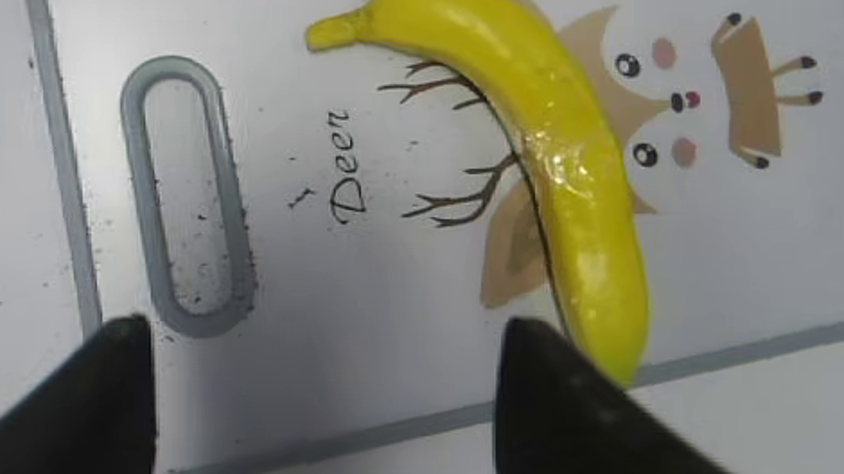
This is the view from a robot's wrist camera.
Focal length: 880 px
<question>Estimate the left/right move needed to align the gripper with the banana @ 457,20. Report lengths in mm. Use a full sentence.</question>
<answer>Lining my fingers up with the banana @ 457,20 takes a sideways move of 50 mm right.</answer>
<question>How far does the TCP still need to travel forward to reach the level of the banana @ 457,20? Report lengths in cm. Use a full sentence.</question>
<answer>Looking down the gripper's axis, the fingertips are behind the banana @ 457,20 by 22.0 cm.</answer>
